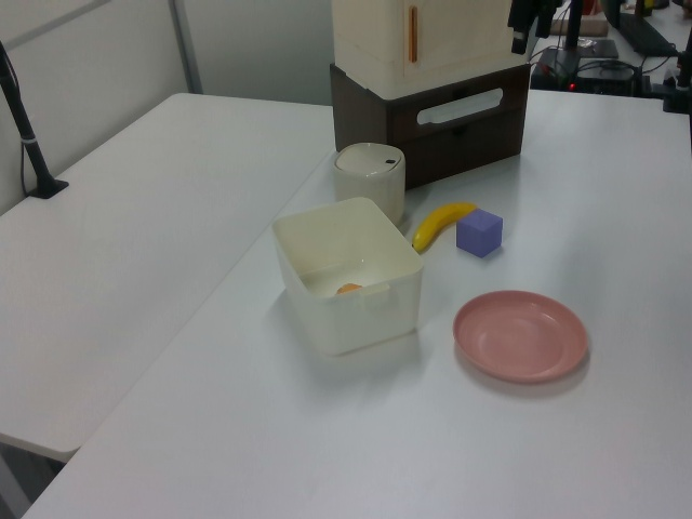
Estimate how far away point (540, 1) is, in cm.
100.0
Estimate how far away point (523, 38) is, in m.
1.022
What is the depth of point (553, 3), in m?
1.044
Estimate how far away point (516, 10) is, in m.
0.985
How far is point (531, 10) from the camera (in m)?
1.022
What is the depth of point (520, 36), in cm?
101.6
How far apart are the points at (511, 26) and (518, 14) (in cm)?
3.0
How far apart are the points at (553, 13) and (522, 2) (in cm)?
12.0
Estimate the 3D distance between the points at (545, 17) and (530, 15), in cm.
9.2
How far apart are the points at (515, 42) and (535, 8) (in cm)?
5.7
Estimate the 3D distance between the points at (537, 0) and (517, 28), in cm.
5.5
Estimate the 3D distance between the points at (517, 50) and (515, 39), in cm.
1.7
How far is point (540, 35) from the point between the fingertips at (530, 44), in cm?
4.3
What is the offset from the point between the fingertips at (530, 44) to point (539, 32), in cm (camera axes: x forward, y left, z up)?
2.6, -2.2, 2.8
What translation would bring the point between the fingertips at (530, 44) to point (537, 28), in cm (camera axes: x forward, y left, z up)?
2.3, -1.9, 3.4
